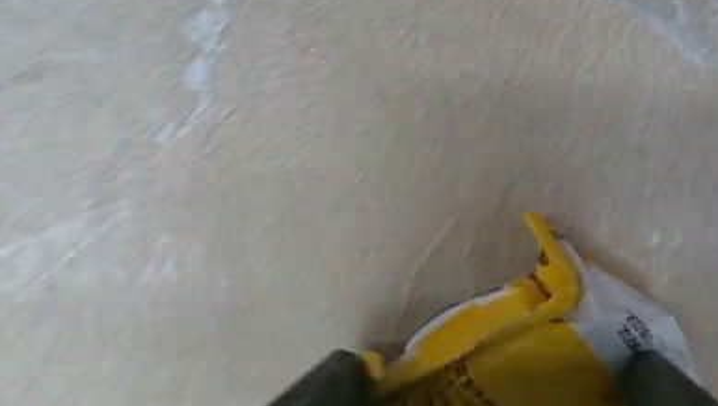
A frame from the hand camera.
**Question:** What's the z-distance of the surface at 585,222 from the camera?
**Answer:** 146 millimeters.

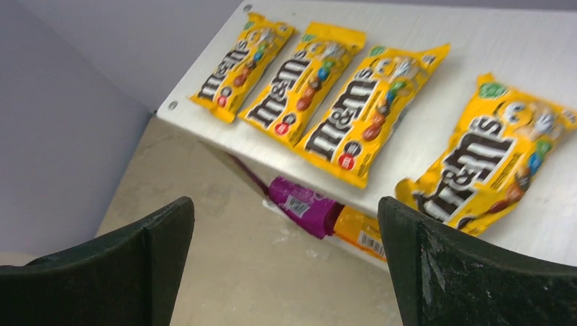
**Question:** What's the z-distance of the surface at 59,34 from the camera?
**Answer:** 776 millimeters.

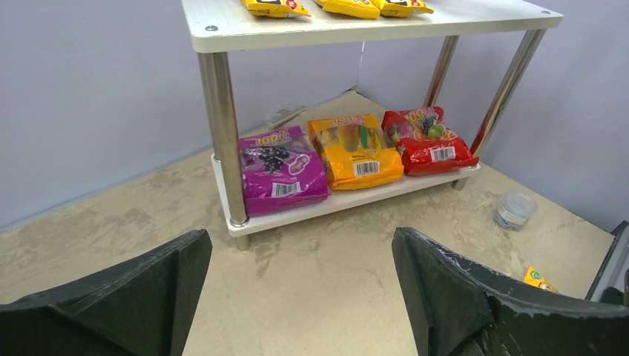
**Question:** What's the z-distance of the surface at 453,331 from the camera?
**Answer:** 88 millimeters.

